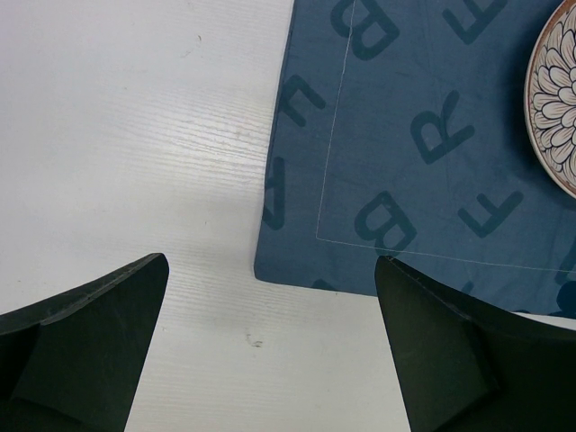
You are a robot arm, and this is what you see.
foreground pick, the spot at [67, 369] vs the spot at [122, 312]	the spot at [67, 369]
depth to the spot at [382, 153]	31 centimeters
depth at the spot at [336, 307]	32 centimeters
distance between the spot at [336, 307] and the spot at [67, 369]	26 centimeters
